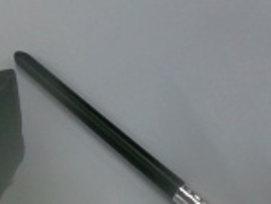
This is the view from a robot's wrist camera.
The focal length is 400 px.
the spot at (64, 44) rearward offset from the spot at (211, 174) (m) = 0.044
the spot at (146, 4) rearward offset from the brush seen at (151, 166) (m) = 0.052
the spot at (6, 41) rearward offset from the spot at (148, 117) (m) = 0.034
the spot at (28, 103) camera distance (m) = 0.182
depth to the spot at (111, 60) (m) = 0.187
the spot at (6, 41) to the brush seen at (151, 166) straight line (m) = 0.103
